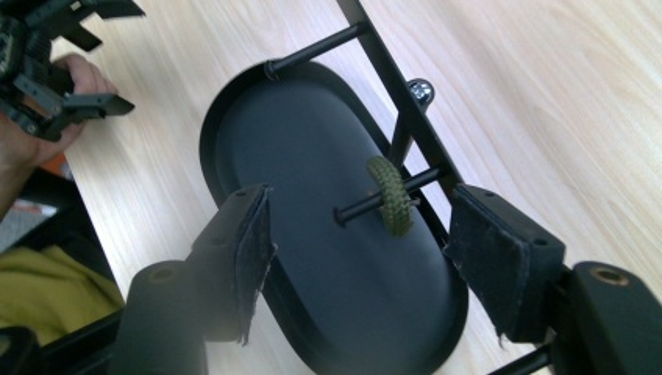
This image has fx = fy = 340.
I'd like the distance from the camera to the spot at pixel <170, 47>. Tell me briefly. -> Looks like 351 mm.
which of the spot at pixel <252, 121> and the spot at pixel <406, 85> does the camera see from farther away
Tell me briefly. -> I'd go with the spot at pixel <252, 121>.
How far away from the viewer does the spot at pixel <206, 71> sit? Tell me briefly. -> The camera is 342 mm from the spot at pixel <206, 71>.
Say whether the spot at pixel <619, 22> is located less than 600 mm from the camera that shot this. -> yep
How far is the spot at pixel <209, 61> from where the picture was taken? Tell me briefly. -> Maybe 343 mm.
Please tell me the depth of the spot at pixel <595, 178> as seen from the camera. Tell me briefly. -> Approximately 288 mm.
